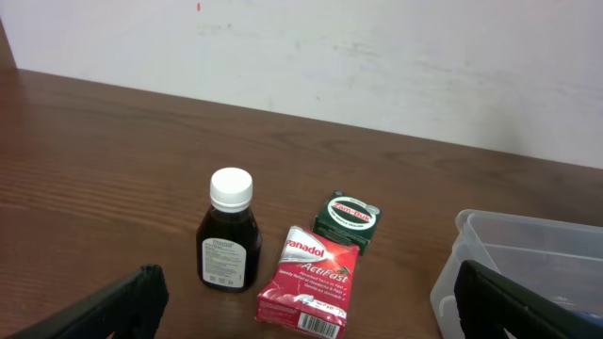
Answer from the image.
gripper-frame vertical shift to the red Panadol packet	down 12 centimetres
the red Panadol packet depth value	24 centimetres
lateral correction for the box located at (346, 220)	right
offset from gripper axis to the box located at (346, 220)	right 5 centimetres / down 12 centimetres
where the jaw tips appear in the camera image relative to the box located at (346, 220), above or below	below
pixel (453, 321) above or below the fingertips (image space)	below
